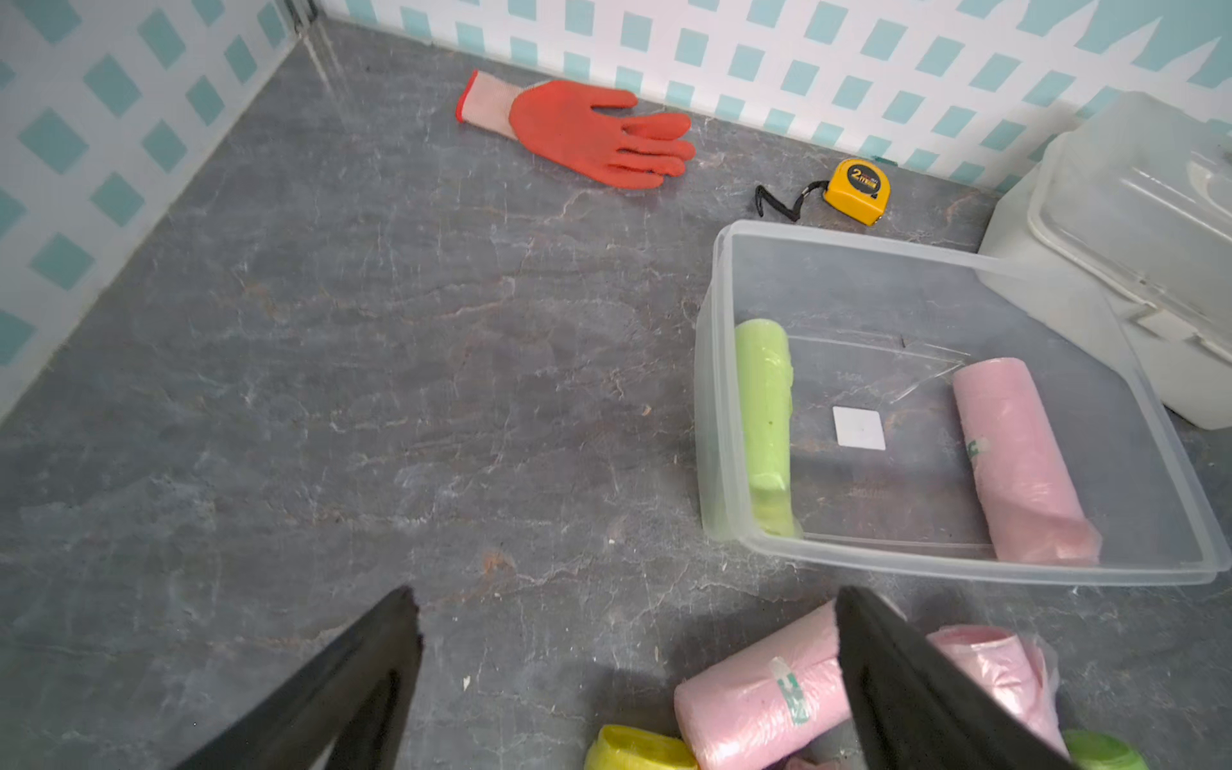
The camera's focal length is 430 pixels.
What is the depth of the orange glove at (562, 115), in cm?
41.9
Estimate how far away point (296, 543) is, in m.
0.26
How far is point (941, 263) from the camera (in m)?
0.31
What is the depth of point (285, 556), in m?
0.25
